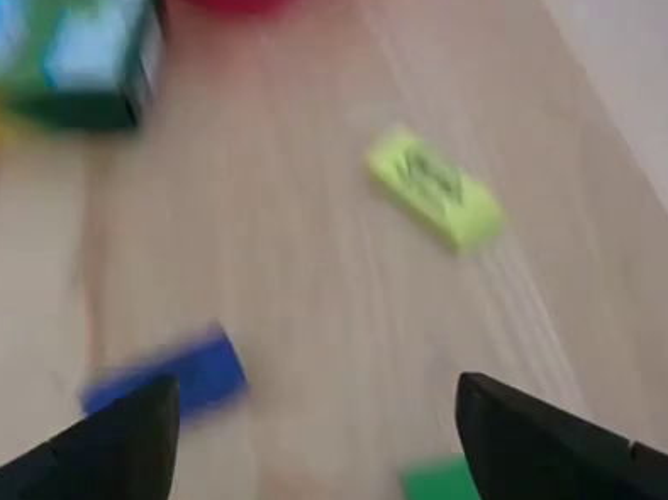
**If the image were rotated 180 degrees, which side of the small blue eraser near (202, 363) would the yellow eraser near (448, 197) be on, left or right?**
left

**To crop away whatever lies beyond the small blue eraser near (202, 363), on the side opposite the yellow eraser near (448, 197), which edge of the image would you trim, right or left?**
left

**If the photo were flipped upside down, which of the yellow eraser near (448, 197) or the small blue eraser near (202, 363) would end up nearer the top edge?**
the small blue eraser

